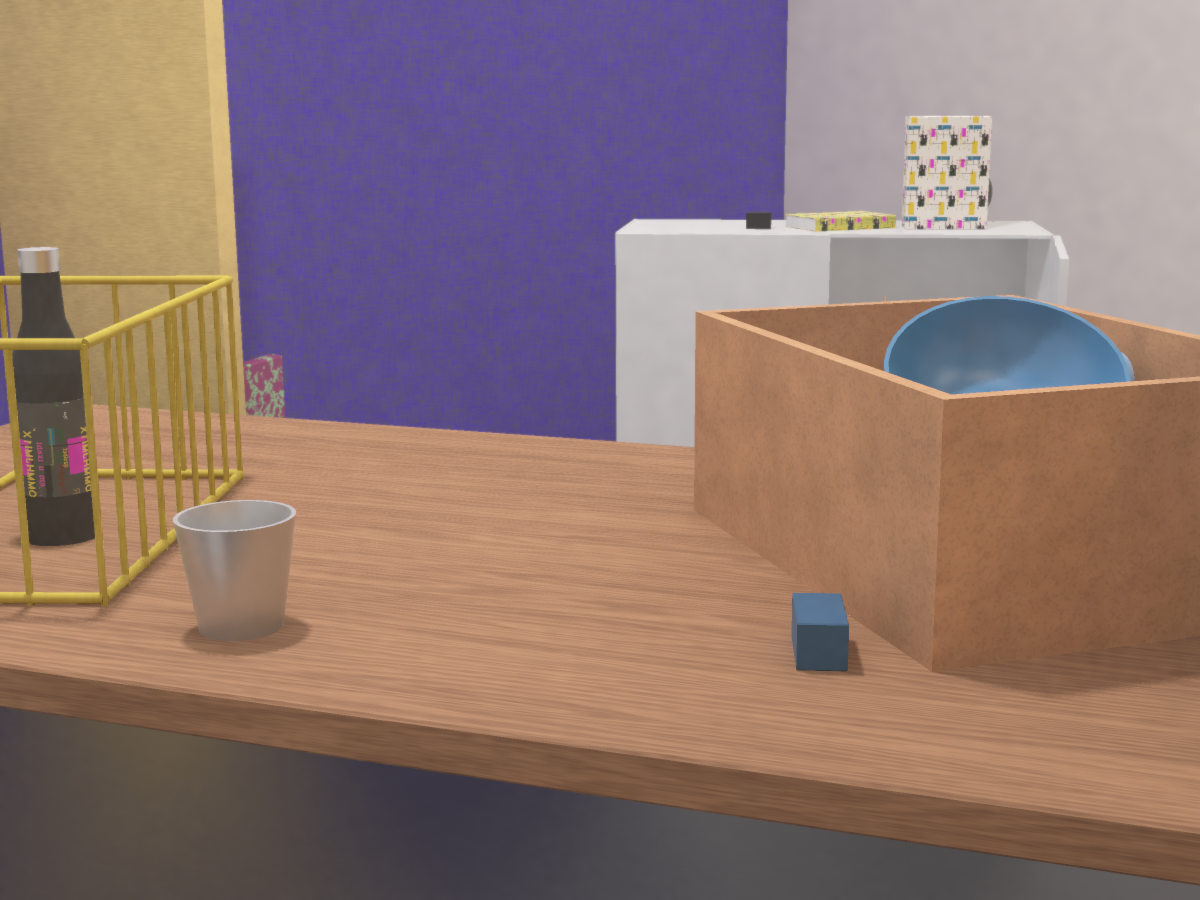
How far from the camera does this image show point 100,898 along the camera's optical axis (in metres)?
2.443

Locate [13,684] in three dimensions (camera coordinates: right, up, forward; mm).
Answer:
(-368, -147, 983)

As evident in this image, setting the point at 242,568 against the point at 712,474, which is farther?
the point at 712,474

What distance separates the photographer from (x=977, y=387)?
1087mm

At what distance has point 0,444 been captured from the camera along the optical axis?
159.7 cm

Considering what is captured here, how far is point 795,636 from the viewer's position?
0.974 meters

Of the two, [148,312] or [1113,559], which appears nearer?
[1113,559]

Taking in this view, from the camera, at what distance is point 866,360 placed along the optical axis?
1.339 m

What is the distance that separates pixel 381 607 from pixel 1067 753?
47.4 centimetres

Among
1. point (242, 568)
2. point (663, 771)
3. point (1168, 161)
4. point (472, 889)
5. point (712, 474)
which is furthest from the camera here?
point (1168, 161)

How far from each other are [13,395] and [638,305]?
6.551 feet

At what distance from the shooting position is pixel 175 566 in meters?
1.183

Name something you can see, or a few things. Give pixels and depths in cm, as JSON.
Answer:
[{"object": "block", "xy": [819, 632], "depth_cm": 95.7}, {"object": "bottle", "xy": [51, 411], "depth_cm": 121.5}]

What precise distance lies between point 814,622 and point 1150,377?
0.403 metres

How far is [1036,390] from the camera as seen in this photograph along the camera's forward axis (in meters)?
0.949

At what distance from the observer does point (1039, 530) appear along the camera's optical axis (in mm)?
963

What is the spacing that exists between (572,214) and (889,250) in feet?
6.972

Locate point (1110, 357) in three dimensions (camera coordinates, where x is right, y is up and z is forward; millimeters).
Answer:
(340, 62, 1043)
